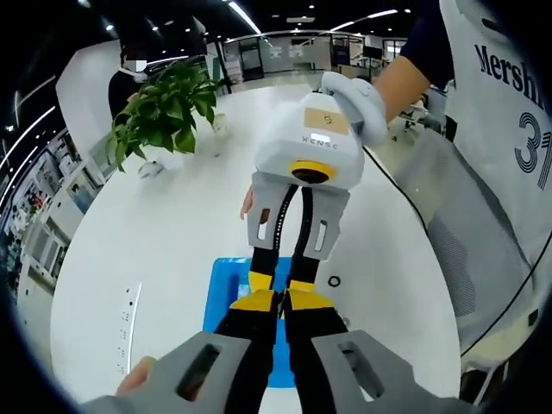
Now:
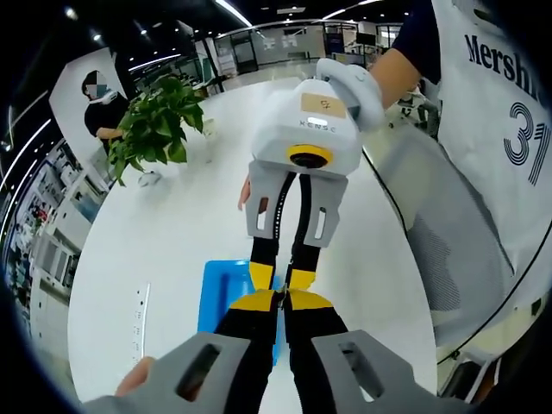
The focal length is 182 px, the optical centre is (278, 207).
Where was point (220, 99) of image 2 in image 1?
[228, 100]
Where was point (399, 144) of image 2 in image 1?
[417, 147]
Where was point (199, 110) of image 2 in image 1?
[213, 100]
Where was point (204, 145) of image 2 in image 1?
[213, 139]
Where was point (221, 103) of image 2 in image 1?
[228, 103]
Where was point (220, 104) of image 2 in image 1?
[227, 104]
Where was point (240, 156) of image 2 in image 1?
[250, 152]
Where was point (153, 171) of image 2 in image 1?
[156, 161]
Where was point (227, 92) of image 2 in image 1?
[234, 94]
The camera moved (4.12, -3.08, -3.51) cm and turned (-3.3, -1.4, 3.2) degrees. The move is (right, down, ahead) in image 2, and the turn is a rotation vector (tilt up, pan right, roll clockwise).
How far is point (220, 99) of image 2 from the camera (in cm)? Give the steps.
Same point in image 1: (228, 100)
Lens distortion: too large to triangulate
Estimated depth ≈ 118.4 cm
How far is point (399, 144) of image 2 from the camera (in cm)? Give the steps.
Same point in image 1: (417, 147)
Lens distortion: too large to triangulate
Estimated depth ≈ 33.2 cm
